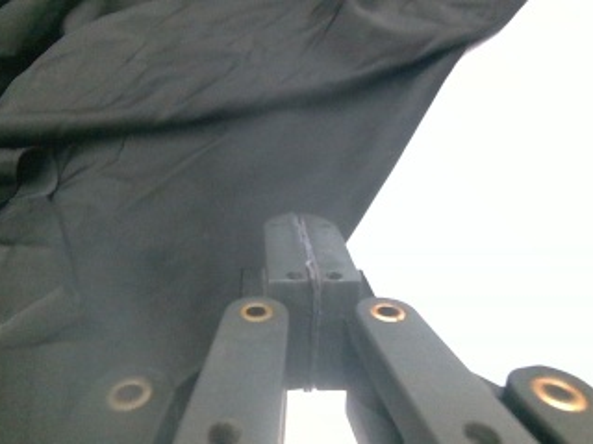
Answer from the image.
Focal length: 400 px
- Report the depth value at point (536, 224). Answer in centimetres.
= 14.9
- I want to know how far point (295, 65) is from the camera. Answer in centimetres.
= 18.9
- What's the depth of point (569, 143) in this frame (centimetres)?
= 16.8
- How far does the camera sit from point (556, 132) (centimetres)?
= 17.1
